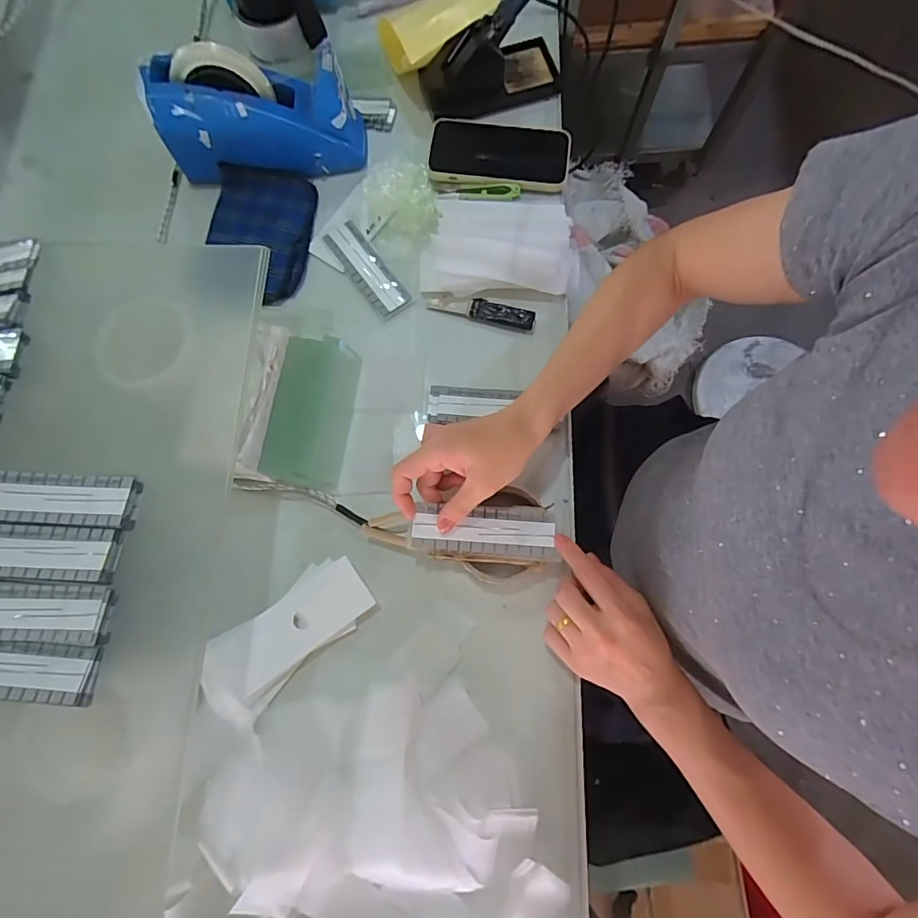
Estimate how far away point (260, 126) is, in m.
0.482
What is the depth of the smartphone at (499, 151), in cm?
54.7
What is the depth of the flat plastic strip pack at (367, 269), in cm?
52.3
